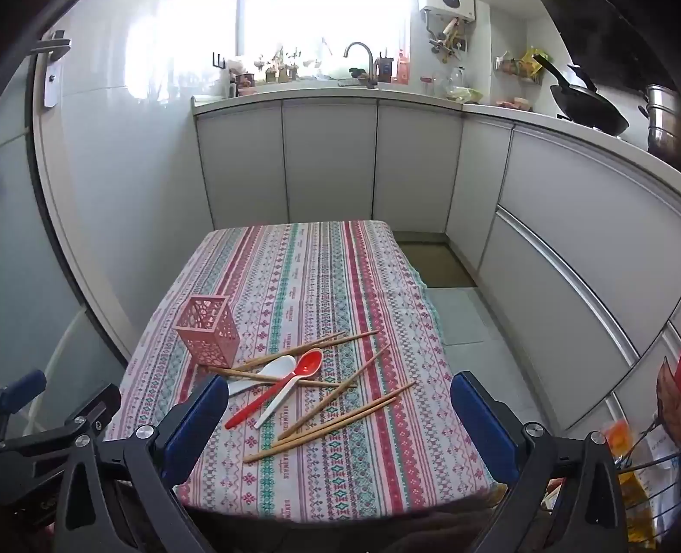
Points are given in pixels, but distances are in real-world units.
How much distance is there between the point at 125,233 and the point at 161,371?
18.91 inches

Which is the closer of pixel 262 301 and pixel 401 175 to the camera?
pixel 262 301

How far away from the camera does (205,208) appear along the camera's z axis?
1.157 meters

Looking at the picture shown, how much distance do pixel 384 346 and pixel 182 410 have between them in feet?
1.334

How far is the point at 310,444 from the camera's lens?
0.308 m

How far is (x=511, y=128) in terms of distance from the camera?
679 millimetres

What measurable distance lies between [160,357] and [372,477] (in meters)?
0.425

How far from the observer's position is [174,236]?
88.1cm

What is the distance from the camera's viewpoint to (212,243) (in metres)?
0.760

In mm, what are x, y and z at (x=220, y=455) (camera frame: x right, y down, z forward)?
(-167, 243, 277)

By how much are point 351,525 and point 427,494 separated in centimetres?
10.7

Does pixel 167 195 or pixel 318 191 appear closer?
pixel 167 195

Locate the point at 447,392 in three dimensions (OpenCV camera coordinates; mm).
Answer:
(172, 182, 369)

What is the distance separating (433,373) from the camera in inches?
15.74

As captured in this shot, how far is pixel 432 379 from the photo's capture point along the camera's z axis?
0.391 meters

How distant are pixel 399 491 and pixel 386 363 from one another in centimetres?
21.4

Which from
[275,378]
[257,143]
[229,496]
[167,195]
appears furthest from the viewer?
[257,143]

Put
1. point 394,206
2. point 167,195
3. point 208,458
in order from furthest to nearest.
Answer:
point 394,206 > point 167,195 > point 208,458

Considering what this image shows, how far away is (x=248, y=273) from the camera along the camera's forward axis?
0.627m

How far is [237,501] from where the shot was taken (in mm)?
225

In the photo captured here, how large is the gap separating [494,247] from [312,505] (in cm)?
100.0

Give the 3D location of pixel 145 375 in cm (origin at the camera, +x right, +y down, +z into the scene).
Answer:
(-36.0, 17.3, 36.7)

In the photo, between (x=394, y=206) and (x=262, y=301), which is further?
(x=394, y=206)
